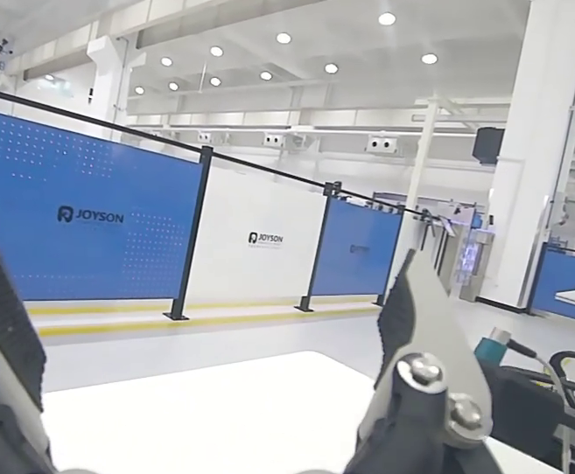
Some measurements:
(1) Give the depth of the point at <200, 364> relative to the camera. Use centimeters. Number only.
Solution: 216.0
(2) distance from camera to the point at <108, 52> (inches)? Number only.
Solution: 240.9
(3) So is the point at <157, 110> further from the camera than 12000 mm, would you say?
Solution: No
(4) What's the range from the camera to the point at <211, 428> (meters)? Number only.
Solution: 0.507
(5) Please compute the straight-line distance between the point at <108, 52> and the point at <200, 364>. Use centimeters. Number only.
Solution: 583.7
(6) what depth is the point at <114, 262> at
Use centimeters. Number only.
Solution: 228.7
